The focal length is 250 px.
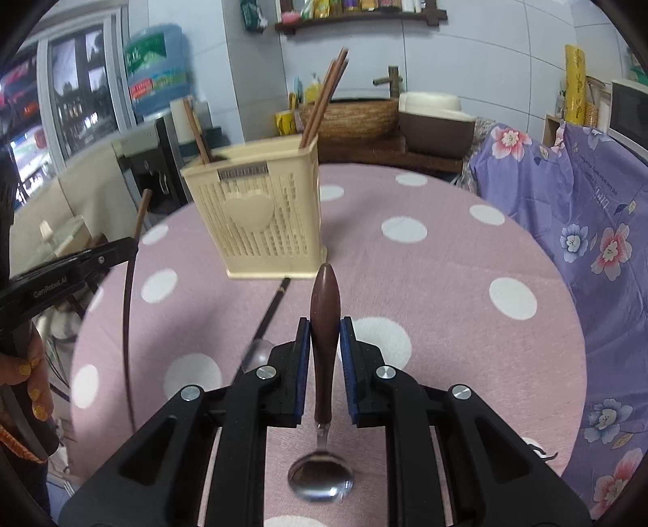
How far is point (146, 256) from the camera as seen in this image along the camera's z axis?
39.5cm

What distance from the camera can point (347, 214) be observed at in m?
0.415

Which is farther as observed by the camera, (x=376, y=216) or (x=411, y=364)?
(x=376, y=216)

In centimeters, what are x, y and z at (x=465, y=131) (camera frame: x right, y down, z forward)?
(39.3, -36.1, 54.3)

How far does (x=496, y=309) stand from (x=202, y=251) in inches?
17.06

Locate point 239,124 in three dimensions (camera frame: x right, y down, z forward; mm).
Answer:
(-344, -549, 850)

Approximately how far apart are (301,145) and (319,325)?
208mm

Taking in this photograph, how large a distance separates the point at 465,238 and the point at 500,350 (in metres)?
0.192

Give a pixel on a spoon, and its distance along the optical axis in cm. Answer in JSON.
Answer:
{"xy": [324, 337], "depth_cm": 11.8}

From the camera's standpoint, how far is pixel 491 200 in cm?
57.4

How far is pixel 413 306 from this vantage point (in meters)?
0.258

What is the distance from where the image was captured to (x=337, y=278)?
0.998ft

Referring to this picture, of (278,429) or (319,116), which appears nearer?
(278,429)

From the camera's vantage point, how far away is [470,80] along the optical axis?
2.398 ft

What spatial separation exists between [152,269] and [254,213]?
0.871ft

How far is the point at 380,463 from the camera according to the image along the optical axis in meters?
0.142

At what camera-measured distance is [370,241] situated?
0.354 metres
